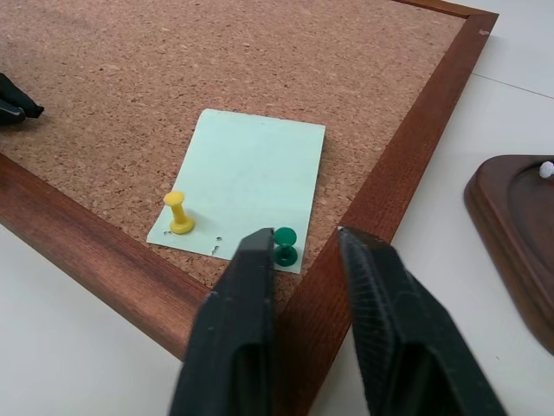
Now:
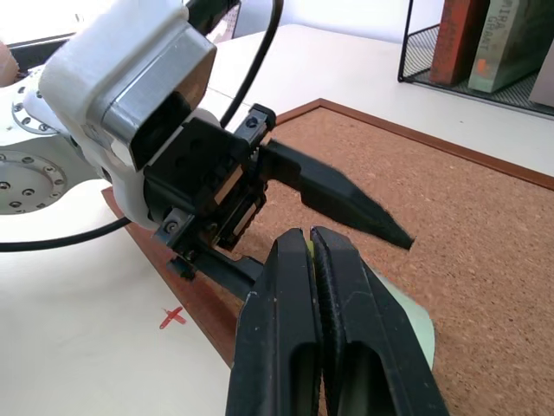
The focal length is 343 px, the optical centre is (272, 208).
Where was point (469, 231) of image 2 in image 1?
[252, 17]
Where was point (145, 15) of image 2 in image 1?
out of view
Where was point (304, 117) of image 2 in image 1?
out of view
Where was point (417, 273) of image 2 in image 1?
[186, 50]
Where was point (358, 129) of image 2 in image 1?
out of view
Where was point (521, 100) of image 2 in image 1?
out of view
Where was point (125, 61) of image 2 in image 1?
out of view
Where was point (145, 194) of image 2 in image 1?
out of view
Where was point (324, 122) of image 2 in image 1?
out of view
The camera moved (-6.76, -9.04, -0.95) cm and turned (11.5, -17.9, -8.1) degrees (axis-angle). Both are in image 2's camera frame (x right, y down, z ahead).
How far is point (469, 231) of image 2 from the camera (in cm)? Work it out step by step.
Same point in image 1: (252, 17)
Lens distortion: small
Without the rotation = (252, 17) rotated by (-11.5, 17.9, 8.1) degrees = (380, 100)
Disparity in y = 100 − 231 = -131 px
Pixels from centre = 100 − 208 = -108 px
Depth = (focal length × move down − pixels from centre × move ahead) ÷ disparity = (343 × (-9.04) − (-108) × (-0.95)) ÷ (-131) = (-3100.72 − 102.6) ÷ (-131) = -3203.32 ÷ (-131) = 24.5 cm
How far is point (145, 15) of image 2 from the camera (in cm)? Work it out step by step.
Same point in image 1: out of view, so can't triangulate
Depth by eye ≈ 9.0 cm
